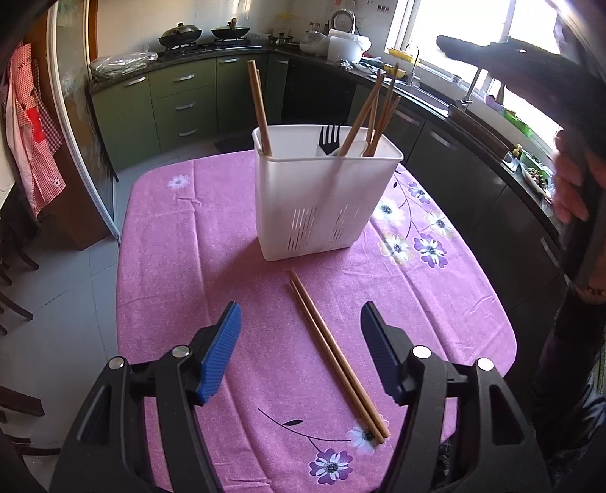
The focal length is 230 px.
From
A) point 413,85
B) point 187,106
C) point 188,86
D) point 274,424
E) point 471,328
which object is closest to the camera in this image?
point 274,424

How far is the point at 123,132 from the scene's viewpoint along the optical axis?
1.086 metres

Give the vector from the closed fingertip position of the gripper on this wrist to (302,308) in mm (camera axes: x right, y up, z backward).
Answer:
(2, -35, -137)

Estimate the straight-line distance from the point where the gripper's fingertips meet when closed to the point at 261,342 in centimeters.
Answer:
13.5

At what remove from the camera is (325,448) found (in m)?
0.175

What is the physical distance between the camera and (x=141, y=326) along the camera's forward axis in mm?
220

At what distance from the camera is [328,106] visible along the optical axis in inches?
43.99

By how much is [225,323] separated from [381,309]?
236 mm

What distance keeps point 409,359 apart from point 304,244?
22.3 centimetres

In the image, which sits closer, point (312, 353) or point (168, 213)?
point (312, 353)

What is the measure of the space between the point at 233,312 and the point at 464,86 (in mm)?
1639

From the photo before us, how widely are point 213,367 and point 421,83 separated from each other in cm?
164.7

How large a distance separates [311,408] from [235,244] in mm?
226

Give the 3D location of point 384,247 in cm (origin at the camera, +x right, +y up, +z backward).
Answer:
(12.9, 0.1, -34.1)

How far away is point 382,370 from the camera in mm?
79

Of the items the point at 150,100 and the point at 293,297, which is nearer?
the point at 293,297

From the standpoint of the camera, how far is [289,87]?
1.288 metres

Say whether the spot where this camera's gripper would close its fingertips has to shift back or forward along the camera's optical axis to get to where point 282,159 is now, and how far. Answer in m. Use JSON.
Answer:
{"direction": "forward", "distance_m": 0.042}

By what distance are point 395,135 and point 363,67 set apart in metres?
0.477

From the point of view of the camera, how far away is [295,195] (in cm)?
20.9

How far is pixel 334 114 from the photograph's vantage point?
3.660 feet

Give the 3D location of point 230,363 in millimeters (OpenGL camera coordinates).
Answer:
(-74, -122, -218)

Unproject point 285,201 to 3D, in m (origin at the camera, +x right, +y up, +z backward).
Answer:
(-0.014, 0.044, -0.212)

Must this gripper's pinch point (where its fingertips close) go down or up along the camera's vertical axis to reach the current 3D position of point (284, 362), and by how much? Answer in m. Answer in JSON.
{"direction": "down", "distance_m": 0.087}

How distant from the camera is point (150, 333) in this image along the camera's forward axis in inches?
8.61

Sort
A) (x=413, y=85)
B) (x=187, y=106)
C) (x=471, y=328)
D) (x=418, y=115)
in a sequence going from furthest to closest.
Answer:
(x=187, y=106) → (x=413, y=85) → (x=418, y=115) → (x=471, y=328)

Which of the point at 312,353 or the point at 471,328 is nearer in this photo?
the point at 312,353
